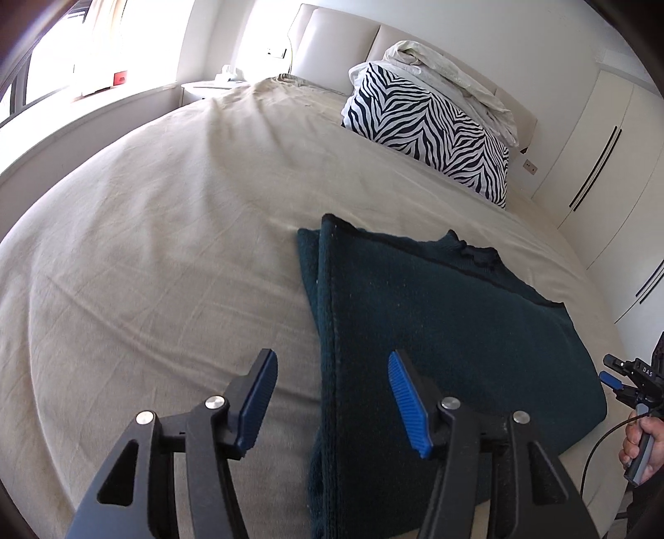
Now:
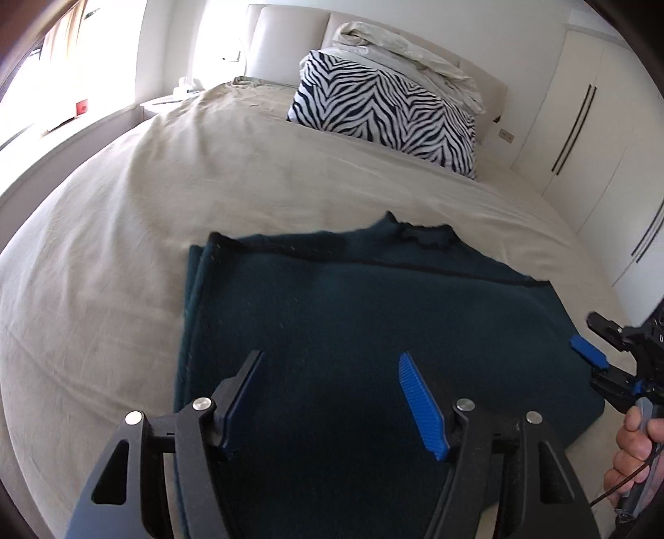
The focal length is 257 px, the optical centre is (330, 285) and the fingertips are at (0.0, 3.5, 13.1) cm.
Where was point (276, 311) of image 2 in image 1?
[392, 294]
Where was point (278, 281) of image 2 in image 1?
[388, 271]
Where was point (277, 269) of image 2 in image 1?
[386, 256]
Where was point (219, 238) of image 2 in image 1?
[336, 219]
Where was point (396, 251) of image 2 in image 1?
[460, 264]
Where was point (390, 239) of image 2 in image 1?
[453, 253]
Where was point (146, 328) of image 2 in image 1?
[264, 300]
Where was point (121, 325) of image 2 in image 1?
[233, 293]
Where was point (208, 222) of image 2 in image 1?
[305, 209]
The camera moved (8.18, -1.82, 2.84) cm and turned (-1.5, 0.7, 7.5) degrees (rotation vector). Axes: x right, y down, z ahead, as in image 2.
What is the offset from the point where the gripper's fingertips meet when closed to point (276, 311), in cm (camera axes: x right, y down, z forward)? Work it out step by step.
Match in image 1: (392, 294)
Lens distortion: small
Without the rotation = (392, 294) rotated by (1.5, -0.7, -7.5) degrees = (389, 279)
Disparity in x = 389 - 276 = 113 px
Pixels from centre = 389 - 330 = 59 px
Depth = (focal length * move right - pixels from centre * move ahead) / disparity = (257 * 8.18 - 59 * 2.84) / 113 = (2102.26 - 167.56) / 113 = 1934.7 / 113 = 17.1 cm
Right of the camera = (x - centre x) * depth / focal length = (276 - 330) * 17.1 / 257 = -3.6 cm
Down from the camera = (y - centre y) * depth / focal length = (311 - 285) * 17.1 / 257 = 1.7 cm
Offset = (right, down, depth) - fingertips = (-3.6, 1.7, 17.1) - (0.0, 3.5, 13.1) = (-3.6, -1.8, 4.0) cm
If I closed now, would that point be between the fingertips? no
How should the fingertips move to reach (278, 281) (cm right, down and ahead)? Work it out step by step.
Match in image 1: (388, 271)
Lens distortion: small
Without the rotation = (388, 271) rotated by (1.5, -0.7, -7.5) degrees = (382, 257)
Disparity in x = 382 - 278 = 104 px
Pixels from centre = 382 - 330 = 52 px
Depth = (focal length * move right - pixels from centre * move ahead) / disparity = (257 * 8.18 - 52 * 2.84) / 104 = (2102.26 - 147.68) / 104 = 1954.58 / 104 = 18.8 cm
Right of the camera = (x - centre x) * depth / focal length = (278 - 330) * 18.8 / 257 = -3.8 cm
Down from the camera = (y - centre y) * depth / focal length = (281 - 285) * 18.8 / 257 = -0.3 cm
Offset = (right, down, depth) - fingertips = (-3.8, -0.3, 18.8) - (0.0, 3.5, 13.1) = (-3.8, -3.8, 5.7) cm
If I closed now, would that point be between the fingertips? no
